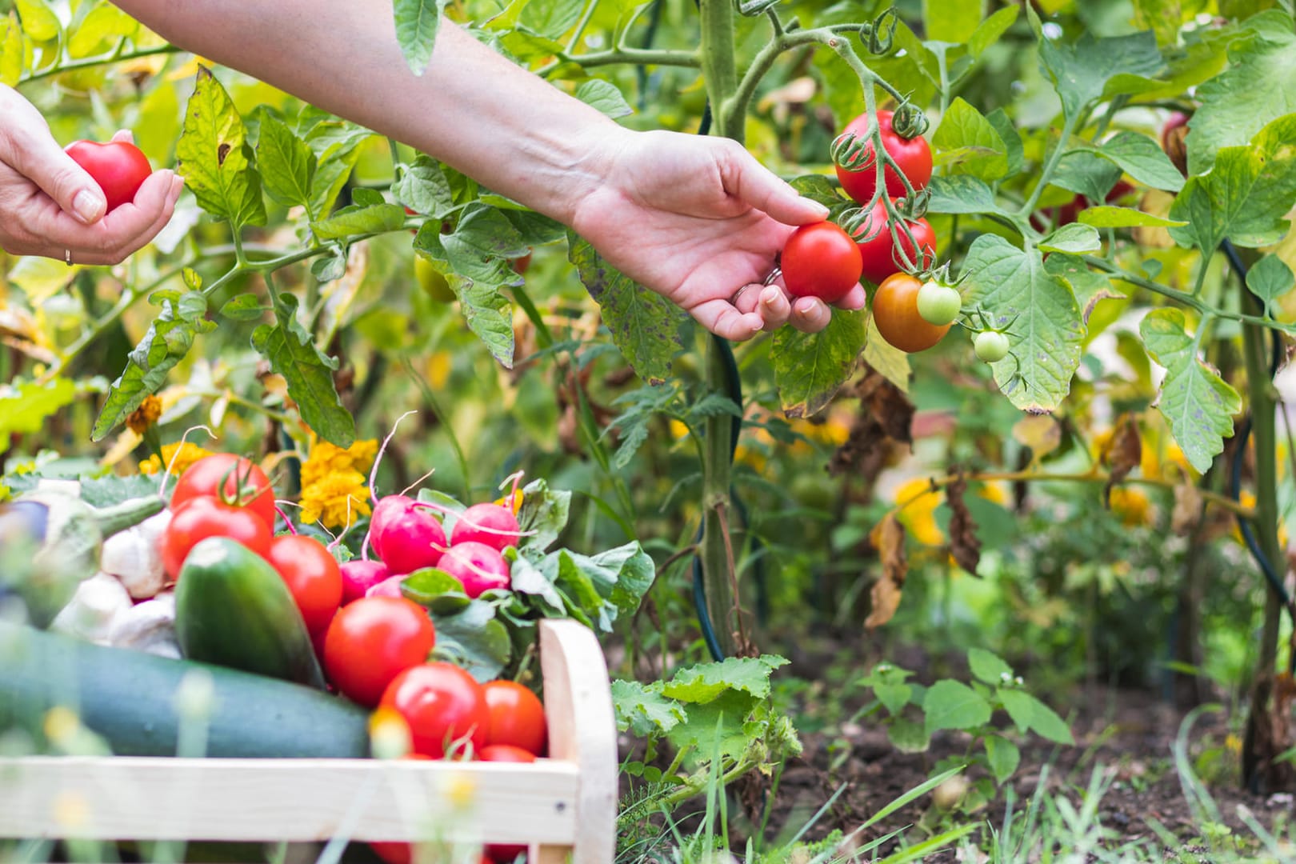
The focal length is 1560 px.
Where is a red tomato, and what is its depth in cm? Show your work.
Pixel: (376, 646)
Opposite edges: (330, 680), (422, 609)
Span in the image = sqrt((422 - 330)^2 + (680 - 609)^2) = 116 px
Physical span ≈ 5.9 cm
Depth = focal length * physical span / span in the image = 1560 * 5.9 / 116 = 79.3 cm
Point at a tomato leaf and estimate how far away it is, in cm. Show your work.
Pixel: (1026, 320)
Opposite edges: (992, 234), (1059, 403)
Span in the image = sqrt((1059 - 992)^2 + (403 - 234)^2) = 182 px
Physical span ≈ 10.8 cm
Depth = focal length * physical span / span in the image = 1560 * 10.8 / 182 = 92.6 cm
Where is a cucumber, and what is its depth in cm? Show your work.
Pixel: (242, 614)
Opposite edges: (184, 560), (323, 688)
Span in the image = sqrt((323 - 184)^2 + (688 - 560)^2) = 189 px
Physical span ≈ 9.2 cm
Depth = focal length * physical span / span in the image = 1560 * 9.2 / 189 = 75.9 cm
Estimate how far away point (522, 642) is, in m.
0.858
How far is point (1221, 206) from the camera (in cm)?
99.2
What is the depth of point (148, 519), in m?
0.816
